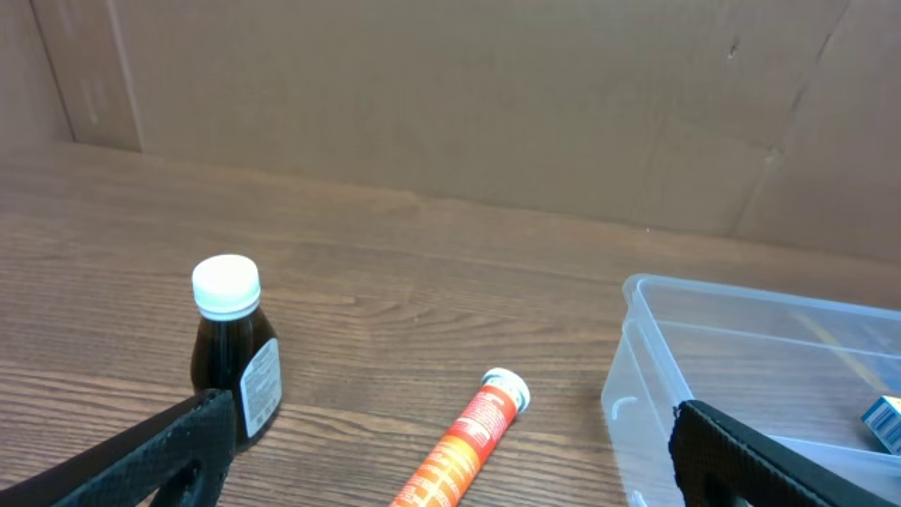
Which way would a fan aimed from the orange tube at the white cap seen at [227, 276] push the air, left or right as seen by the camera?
left

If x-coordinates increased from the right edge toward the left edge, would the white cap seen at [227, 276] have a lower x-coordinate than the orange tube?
no

